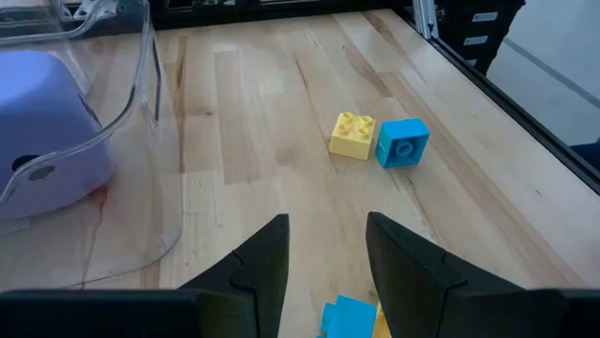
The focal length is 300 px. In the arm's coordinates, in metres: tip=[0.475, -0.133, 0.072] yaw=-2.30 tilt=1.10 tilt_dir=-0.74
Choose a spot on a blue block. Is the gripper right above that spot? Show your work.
Blue block: pixel (349, 317)
Spot straight below the gripper: (319, 308)
Offset right in the picture: about 0.012 m
Offset up in the picture: about -0.013 m
Picture right, in the arm's axes = (cos(yaw), sin(yaw)) = (cos(-2.30), sin(-2.30)) = (-0.666, -0.746)
Picture up, in the arm's axes = (-sin(yaw), cos(yaw)) = (0.746, -0.666)
Move = offset right * picture right + offset up * picture up = 0.012 * (-0.666, -0.746) + (-0.013) * (0.746, -0.666) = (-0.018, 0.000) m
New position = tip + move = (0.475, -0.133) + (-0.018, 0.000) = (0.457, -0.133) m
Length of the move = sqrt((-0.018)^2 + 0.000^2) = 0.018 m
Lined up (within 0.02 m)? 0.018 < 0.02, so yes
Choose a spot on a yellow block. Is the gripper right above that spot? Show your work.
Yellow block: pixel (353, 133)
Spot straight below the gripper: (319, 308)
Offset right in the picture: about 0.031 m
Offset up in the picture: about 0.129 m
Picture right, in the arm's axes = (cos(yaw), sin(yaw)) = (cos(-2.30), sin(-2.30)) = (-0.666, -0.746)
Picture up, in the arm's axes = (-sin(yaw), cos(yaw)) = (0.746, -0.666)
Move = offset right * picture right + offset up * picture up = 0.031 * (-0.666, -0.746) + 0.129 * (0.746, -0.666) = (0.076, -0.109) m
New position = tip + move = (0.475, -0.133) + (0.076, -0.109) = (0.551, -0.242) m
Length of the move = sqrt(0.076^2 + (-0.109)^2) = 0.133 m
Lined up (within 0.02 m)? 0.133 >= 0.02, so no
